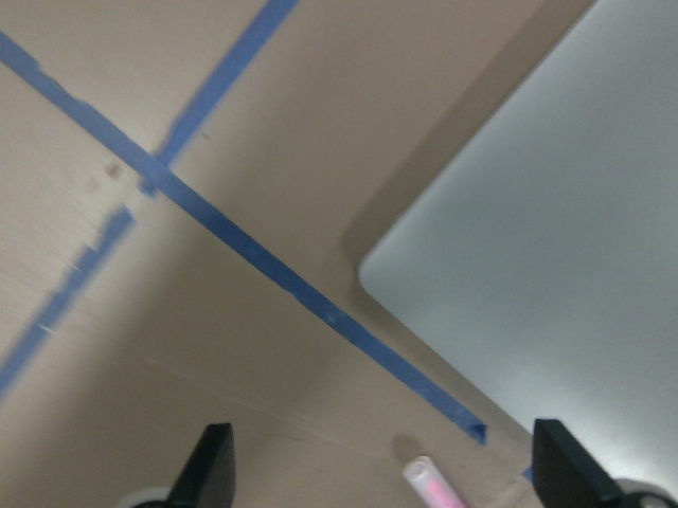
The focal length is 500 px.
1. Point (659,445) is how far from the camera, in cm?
I'd estimate 25.2 centimetres.
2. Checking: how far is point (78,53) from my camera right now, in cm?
Roughly 19.8 centimetres from the viewpoint.
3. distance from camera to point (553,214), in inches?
8.7 inches or so.
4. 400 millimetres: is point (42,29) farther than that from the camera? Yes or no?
no
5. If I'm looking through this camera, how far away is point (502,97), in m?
It's 0.212 metres away.
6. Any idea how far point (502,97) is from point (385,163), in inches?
Looks like 2.2 inches.
